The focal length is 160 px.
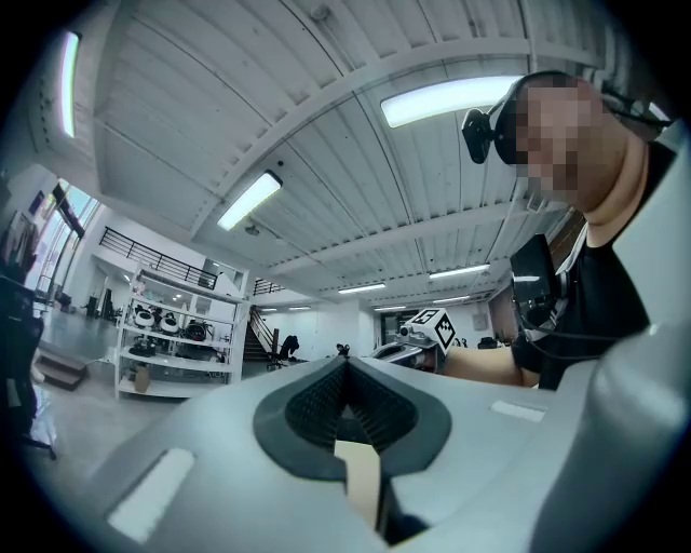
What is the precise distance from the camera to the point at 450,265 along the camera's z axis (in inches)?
134.16

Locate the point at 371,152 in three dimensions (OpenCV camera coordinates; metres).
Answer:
(0.258, -1.168, 1.334)

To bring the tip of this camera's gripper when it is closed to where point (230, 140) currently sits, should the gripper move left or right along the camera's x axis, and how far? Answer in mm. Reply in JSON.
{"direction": "left", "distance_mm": 1110}

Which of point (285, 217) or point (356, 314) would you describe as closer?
point (285, 217)

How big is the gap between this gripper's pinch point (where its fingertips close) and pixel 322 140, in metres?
1.72

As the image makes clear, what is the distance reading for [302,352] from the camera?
6168mm

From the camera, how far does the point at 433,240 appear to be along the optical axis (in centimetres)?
258.9

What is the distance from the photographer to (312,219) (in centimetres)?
228.4

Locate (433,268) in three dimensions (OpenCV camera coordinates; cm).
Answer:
(211.2, -15.4, 360.7)

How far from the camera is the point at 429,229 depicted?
2.11 m

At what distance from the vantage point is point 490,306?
5.00m

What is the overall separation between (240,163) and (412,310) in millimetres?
6614

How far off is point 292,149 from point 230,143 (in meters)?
0.64

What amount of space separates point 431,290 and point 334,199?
4673 mm

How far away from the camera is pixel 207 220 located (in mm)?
2162

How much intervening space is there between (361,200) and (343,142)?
2.500 ft

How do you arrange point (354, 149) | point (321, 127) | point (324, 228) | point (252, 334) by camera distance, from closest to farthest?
point (321, 127), point (354, 149), point (324, 228), point (252, 334)

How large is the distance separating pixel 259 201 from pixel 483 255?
13.386 ft

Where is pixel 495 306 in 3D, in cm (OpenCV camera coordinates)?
(558.5, 116.9, 474.7)

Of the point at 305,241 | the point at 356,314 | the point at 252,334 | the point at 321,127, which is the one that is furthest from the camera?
the point at 252,334

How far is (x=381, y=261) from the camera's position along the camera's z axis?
11.269ft

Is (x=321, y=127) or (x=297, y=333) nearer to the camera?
(x=321, y=127)

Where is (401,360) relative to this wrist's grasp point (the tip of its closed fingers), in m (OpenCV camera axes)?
(0.089, 0.094, 0.145)

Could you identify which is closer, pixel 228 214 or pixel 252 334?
pixel 228 214

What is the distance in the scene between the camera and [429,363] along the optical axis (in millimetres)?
263

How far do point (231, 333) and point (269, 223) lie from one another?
238.7 centimetres

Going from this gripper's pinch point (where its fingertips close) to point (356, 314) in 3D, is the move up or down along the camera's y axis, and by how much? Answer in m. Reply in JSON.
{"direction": "down", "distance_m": 1.361}
